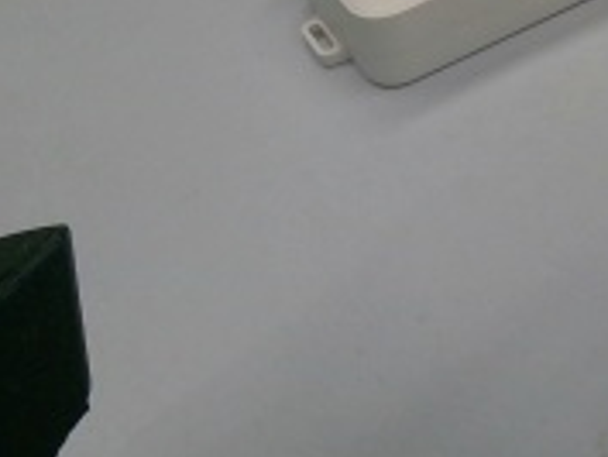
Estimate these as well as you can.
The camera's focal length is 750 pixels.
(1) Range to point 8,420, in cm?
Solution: Estimated at 7.9 centimetres.
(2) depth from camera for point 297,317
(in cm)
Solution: I'd estimate 19.6 centimetres.
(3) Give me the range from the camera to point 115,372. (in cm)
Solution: Looks like 20.1 centimetres.
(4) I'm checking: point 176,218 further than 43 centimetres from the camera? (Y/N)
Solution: N
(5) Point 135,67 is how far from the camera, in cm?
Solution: About 28.0 centimetres.
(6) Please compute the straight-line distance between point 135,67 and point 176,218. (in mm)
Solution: Around 79 millimetres, point to point.
